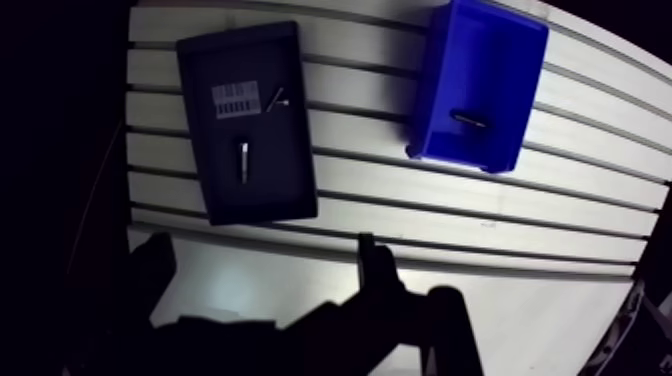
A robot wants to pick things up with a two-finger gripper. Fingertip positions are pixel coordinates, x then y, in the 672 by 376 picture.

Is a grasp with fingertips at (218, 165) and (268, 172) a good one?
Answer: Yes

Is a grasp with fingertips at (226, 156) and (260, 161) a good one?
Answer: Yes

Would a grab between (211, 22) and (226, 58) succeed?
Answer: Yes

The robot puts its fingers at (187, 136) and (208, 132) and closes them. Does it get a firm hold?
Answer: Yes

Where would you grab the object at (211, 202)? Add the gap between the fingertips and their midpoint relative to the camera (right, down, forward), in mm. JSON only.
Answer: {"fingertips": [[177, 126], [215, 123]], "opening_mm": 45, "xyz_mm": [-148, -80, 395]}

